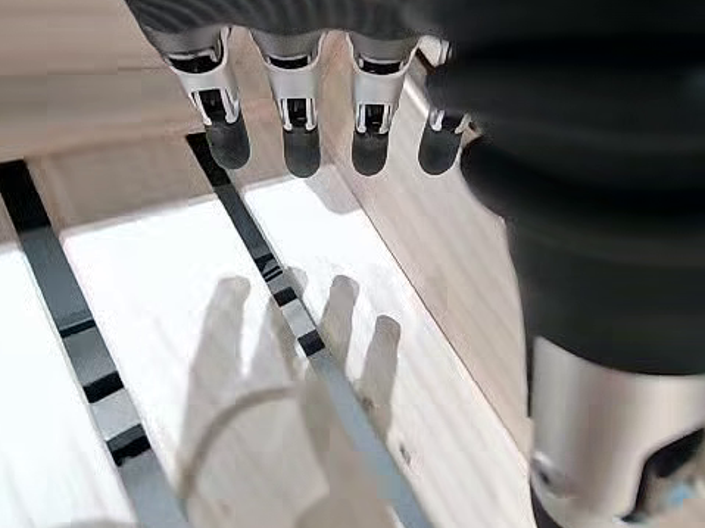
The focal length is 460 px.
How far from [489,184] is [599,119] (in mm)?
17

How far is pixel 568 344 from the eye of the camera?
0.228 feet

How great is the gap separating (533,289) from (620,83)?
3.1 centimetres

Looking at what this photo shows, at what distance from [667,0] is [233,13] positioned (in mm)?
62

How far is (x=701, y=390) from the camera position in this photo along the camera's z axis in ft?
0.219

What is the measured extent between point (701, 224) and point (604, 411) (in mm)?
33

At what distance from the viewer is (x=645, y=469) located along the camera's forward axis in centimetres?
7.4

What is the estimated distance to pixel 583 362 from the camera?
6.9 centimetres

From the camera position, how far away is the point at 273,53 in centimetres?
12.9

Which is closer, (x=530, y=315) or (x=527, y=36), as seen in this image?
(x=527, y=36)

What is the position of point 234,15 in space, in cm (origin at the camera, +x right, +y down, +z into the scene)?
(-2.0, -4.2, 7.8)

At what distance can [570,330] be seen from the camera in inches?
2.67

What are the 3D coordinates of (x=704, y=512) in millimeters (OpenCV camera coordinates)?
(124, 88, 166)

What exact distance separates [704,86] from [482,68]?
0.022 metres

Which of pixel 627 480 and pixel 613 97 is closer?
pixel 613 97

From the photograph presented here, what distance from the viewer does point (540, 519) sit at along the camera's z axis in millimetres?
95

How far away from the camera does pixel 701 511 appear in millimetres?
166

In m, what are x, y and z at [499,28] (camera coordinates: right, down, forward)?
(0.016, -0.026, 0.052)

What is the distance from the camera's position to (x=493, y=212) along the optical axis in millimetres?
66
